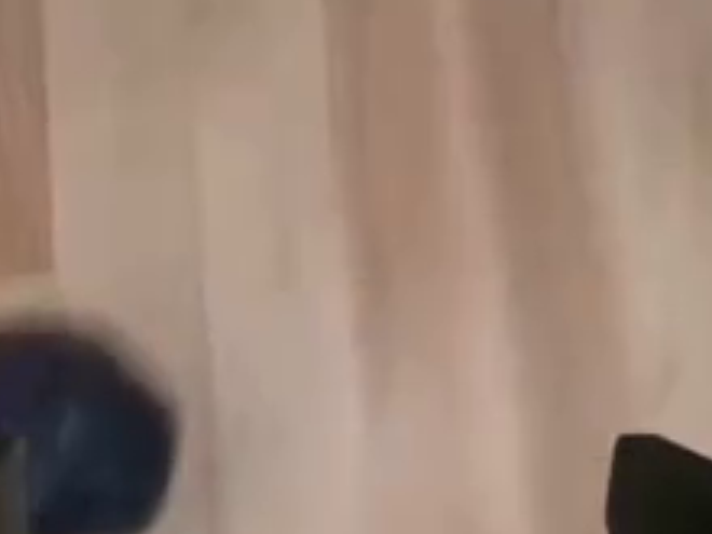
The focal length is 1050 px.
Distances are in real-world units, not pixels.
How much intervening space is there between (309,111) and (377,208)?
0.037m

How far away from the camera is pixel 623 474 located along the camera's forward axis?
0.110m

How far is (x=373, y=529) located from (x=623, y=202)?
12.9cm

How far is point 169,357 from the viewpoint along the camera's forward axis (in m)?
0.303

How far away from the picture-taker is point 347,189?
32.6 centimetres

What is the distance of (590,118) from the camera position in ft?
1.143

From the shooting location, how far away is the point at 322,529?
0.299 metres

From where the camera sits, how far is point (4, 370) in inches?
9.72

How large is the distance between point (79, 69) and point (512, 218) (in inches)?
5.57

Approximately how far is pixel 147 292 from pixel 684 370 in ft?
0.538

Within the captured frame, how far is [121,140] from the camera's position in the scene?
316 mm

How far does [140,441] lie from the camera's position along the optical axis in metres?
0.250

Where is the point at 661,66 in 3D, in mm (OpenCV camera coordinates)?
(97, -65, 358)

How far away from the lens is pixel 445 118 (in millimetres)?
339

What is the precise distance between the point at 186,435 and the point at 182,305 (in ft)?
0.125

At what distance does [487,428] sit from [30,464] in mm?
139

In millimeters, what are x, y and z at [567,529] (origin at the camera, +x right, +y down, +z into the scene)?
(60, 76, 313)

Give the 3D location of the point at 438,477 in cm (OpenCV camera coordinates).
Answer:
(2.3, 6.1, 30.9)
